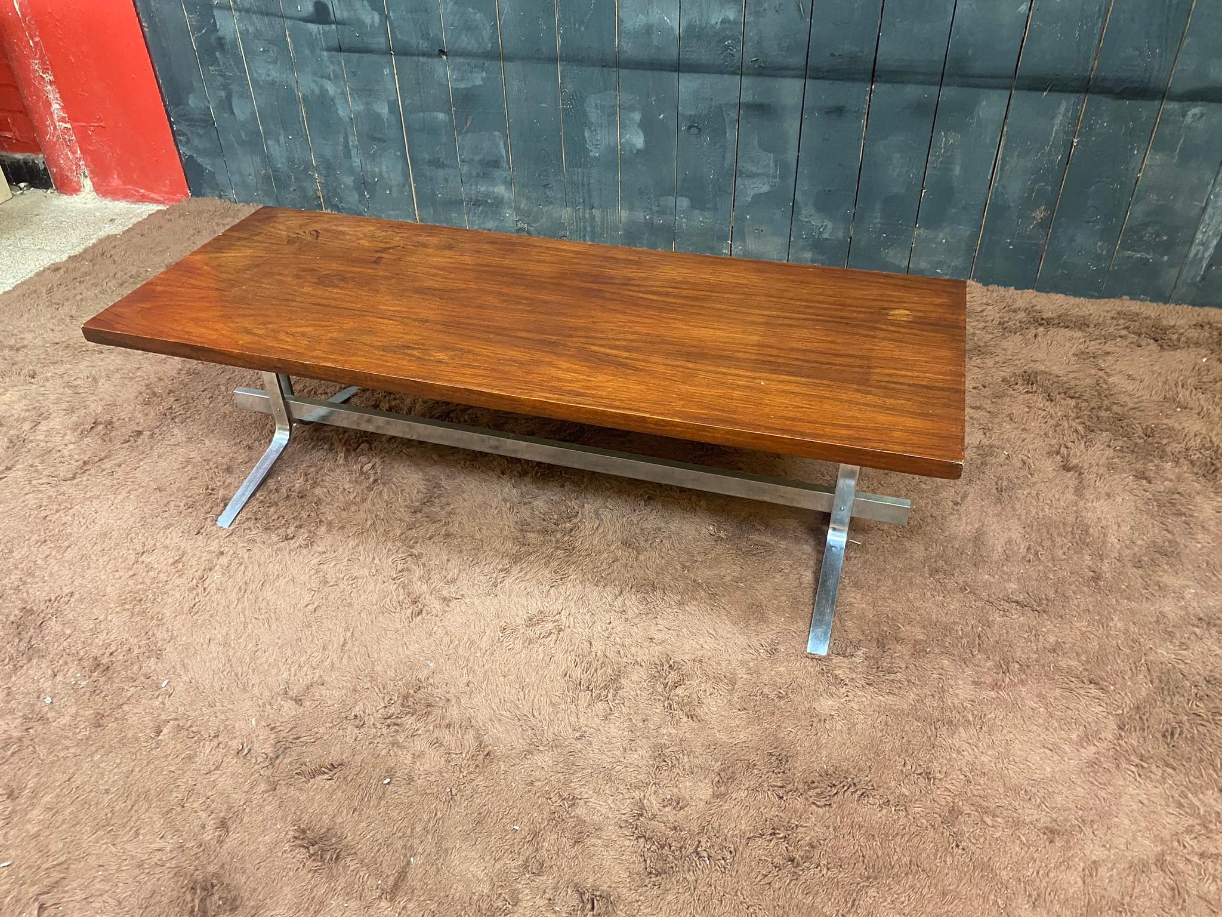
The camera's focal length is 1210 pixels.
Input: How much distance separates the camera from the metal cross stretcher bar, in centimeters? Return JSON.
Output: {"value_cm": 210}
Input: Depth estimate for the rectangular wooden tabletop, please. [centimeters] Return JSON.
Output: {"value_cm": 194}
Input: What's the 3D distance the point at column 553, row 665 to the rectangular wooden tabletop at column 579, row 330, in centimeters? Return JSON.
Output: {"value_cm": 53}
